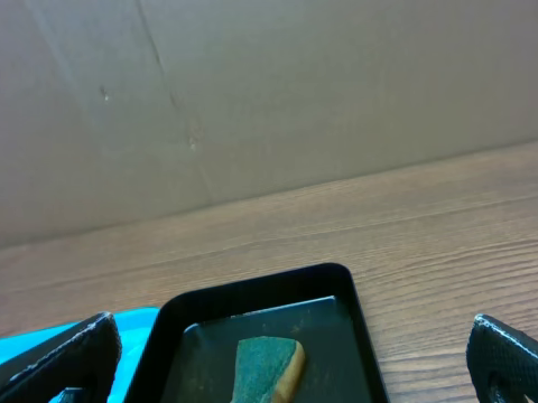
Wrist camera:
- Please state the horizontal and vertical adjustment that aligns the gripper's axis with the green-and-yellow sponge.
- Left: 1.9 cm, then down: 16.0 cm
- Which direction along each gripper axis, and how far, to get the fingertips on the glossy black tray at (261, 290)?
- Left: 3.1 cm, then down: 16.1 cm, then forward: 22.0 cm
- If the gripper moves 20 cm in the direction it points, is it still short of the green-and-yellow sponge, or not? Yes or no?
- No
